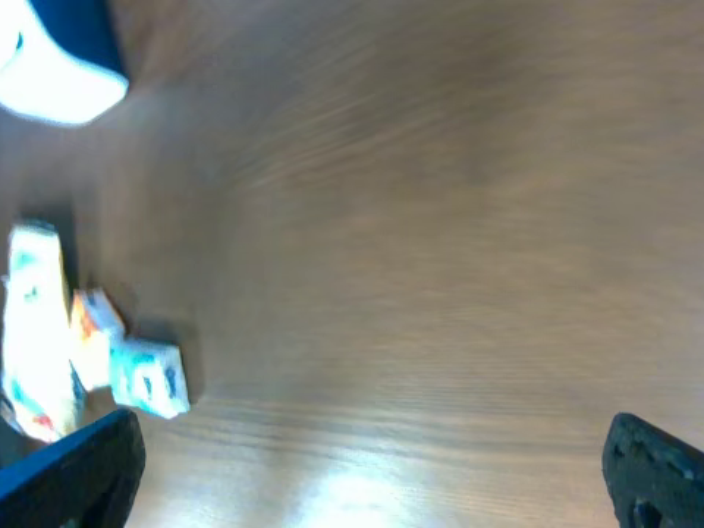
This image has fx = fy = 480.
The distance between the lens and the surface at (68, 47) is 33 centimeters.
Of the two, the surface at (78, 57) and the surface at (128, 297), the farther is the surface at (128, 297).
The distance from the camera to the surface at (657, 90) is 18 centimeters.
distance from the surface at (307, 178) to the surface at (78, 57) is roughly 19 centimeters
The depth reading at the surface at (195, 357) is 38 centimeters.
